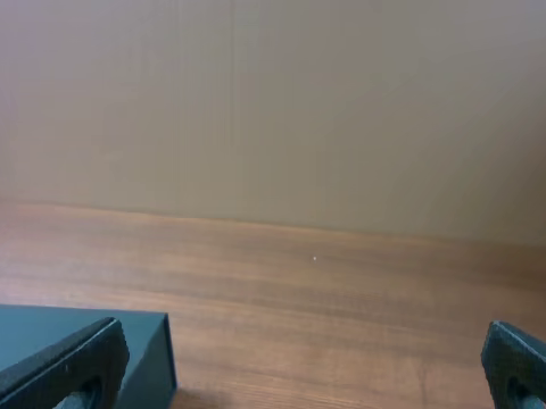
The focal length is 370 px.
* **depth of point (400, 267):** 51.9 centimetres
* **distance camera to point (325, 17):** 51.3 centimetres
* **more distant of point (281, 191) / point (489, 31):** Point (281, 191)
